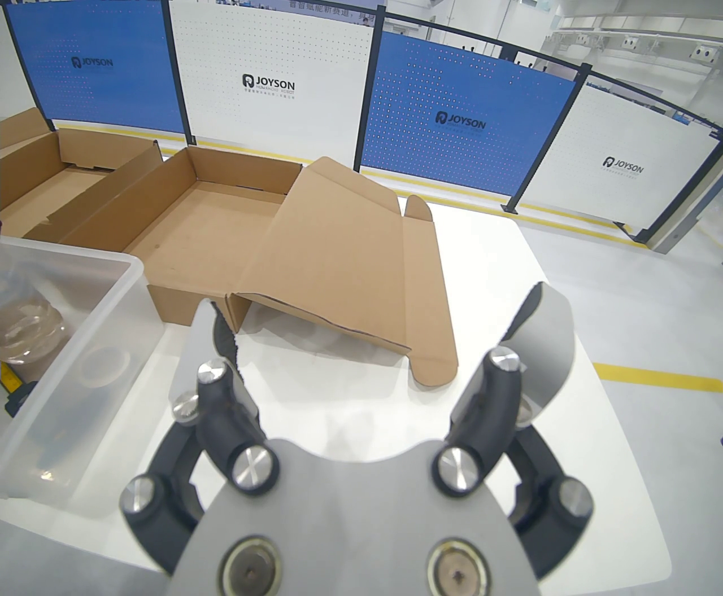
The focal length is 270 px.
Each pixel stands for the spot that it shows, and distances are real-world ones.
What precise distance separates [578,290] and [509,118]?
4.423 feet

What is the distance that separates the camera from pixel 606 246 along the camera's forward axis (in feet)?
7.22

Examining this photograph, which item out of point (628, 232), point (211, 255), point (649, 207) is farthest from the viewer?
point (628, 232)

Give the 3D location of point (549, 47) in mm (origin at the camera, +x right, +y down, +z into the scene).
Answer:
(1826, -2323, 2417)

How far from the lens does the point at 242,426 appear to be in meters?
0.07

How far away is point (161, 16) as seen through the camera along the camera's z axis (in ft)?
5.54

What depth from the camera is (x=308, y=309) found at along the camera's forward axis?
280 millimetres

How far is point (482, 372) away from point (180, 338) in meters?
0.32

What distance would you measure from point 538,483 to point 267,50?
256.5cm

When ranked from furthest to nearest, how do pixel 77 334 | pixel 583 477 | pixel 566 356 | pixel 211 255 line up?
pixel 211 255 > pixel 583 477 > pixel 77 334 > pixel 566 356

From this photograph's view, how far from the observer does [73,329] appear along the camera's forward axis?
0.28 m

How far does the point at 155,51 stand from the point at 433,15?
2.20 m

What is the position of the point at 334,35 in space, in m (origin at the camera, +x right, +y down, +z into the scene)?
(-0.180, -1.696, 1.745)

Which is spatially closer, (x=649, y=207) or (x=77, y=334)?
(x=77, y=334)

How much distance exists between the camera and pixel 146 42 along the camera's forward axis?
179.8 cm

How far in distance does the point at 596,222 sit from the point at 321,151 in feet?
8.67

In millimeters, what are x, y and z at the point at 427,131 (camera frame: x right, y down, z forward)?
(526, -1223, 2108)

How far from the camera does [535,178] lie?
224.8 cm

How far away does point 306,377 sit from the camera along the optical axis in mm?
288

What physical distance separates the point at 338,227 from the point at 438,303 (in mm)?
182

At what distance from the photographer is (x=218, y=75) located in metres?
1.95

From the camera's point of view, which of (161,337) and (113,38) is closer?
(161,337)

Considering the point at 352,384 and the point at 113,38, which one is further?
the point at 113,38
